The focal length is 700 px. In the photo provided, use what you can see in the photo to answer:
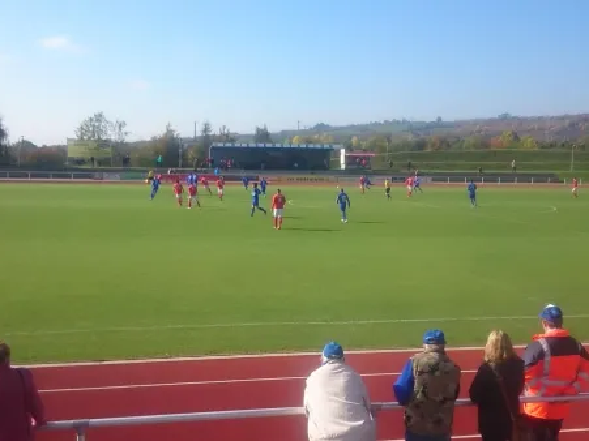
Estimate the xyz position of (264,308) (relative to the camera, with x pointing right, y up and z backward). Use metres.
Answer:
(-0.63, -1.84, -14.68)

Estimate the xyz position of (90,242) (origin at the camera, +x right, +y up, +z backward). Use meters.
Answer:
(-7.05, -0.75, -24.32)

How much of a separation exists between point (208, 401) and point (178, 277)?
343 inches

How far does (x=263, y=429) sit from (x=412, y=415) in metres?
3.76

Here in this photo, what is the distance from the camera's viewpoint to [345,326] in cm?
1338

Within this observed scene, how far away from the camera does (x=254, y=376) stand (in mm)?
10514

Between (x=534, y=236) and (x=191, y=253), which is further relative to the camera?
(x=534, y=236)

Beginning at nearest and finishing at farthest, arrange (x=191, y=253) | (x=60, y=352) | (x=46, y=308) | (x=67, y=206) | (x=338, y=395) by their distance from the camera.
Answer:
(x=338, y=395) < (x=60, y=352) < (x=46, y=308) < (x=191, y=253) < (x=67, y=206)

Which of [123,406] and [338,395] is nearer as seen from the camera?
[338,395]

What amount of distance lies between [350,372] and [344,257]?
16678mm

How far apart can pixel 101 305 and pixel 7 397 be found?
980 centimetres

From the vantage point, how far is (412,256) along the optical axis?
22276 mm

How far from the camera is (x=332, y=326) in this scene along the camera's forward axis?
13346 mm

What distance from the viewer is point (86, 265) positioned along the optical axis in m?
19.4

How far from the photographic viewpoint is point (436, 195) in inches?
2245

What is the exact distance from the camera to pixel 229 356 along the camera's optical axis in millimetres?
11388

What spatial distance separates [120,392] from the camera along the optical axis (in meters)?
9.74

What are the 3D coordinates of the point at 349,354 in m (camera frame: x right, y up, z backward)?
(0.90, -2.21, -11.60)

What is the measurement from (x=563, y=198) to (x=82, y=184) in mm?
43622

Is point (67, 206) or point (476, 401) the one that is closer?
point (476, 401)

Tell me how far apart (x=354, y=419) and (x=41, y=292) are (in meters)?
12.5

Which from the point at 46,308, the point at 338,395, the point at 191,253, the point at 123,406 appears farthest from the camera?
the point at 191,253

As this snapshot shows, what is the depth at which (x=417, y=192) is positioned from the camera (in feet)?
200
